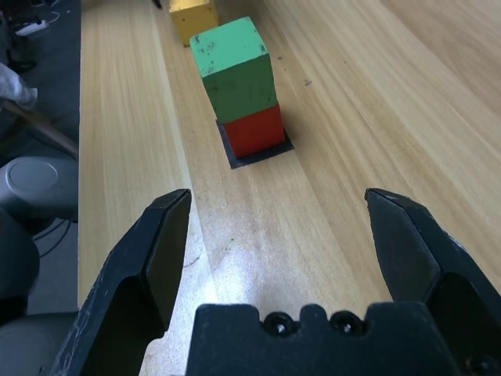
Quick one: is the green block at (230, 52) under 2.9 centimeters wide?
No
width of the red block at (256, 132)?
3.9 centimeters
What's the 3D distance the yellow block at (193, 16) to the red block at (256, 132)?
15.9 centimeters
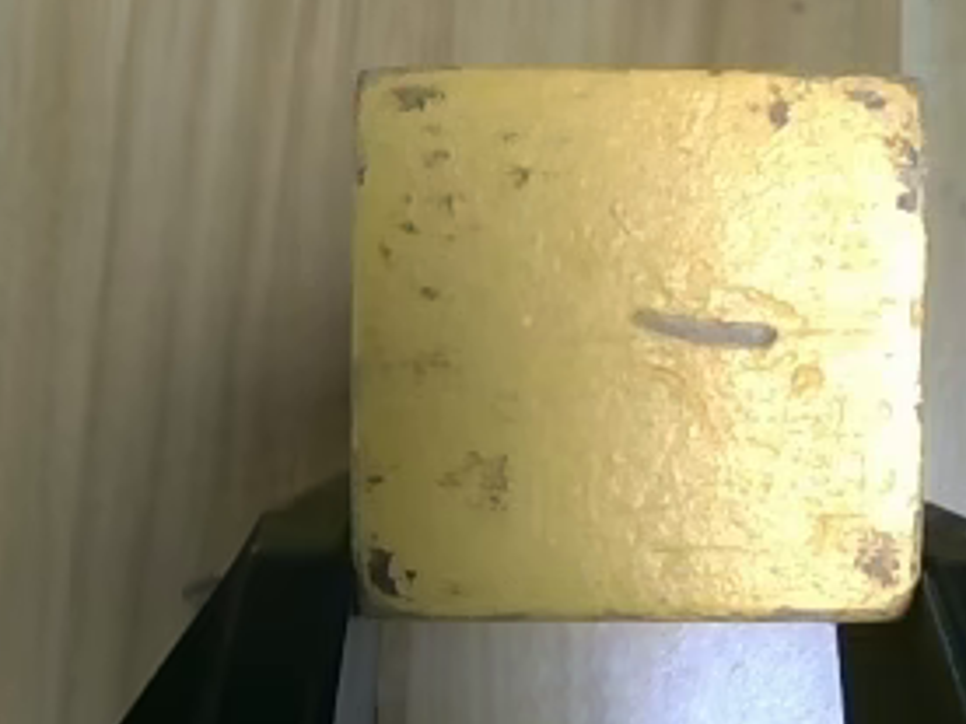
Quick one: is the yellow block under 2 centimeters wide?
No
